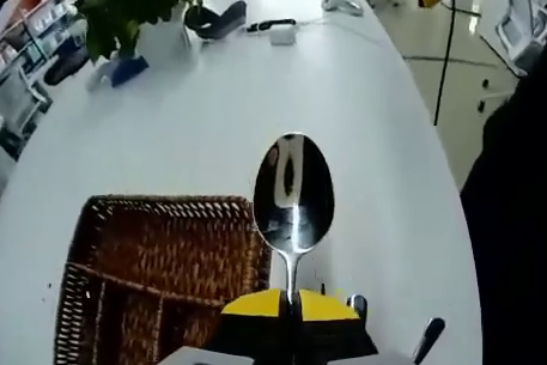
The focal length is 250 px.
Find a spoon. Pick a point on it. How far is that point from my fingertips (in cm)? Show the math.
Where the fingertips would meet: at (286, 265), depth ≈ 12.4 cm
Spoon: at (295, 187), depth ≈ 13.8 cm
Forward = object depth − fingertip depth = 13.8 − 12.4 = 1.4 cm
Right of the fingertips ≈ 0.5 cm
Down from the fingertips ≈ -4.0 cm
Total distance = √(forward² + right² + down²) = √(1.4² + 0.5² + (-4.0)²) = 4.3 cm
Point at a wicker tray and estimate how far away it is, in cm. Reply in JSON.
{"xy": [156, 263], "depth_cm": 24.5}
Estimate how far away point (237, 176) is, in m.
0.306
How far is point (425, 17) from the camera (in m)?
2.020
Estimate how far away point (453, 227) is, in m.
0.227
